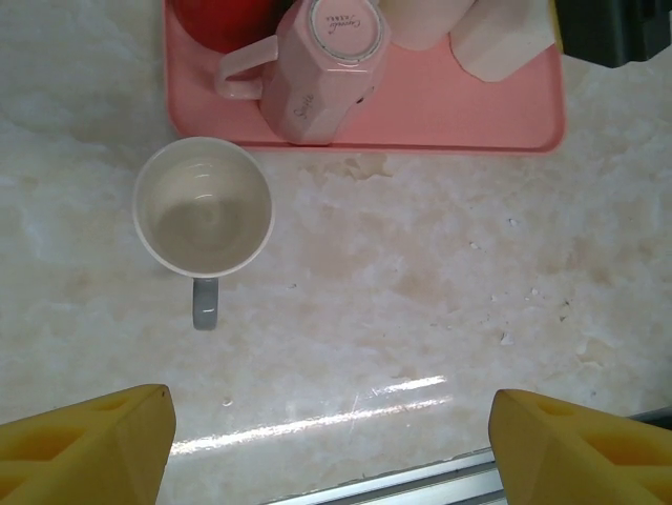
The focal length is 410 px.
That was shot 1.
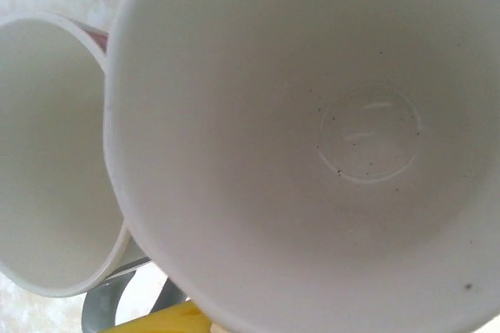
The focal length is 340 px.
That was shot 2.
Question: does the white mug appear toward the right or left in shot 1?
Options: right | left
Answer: left

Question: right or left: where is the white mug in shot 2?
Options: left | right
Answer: left

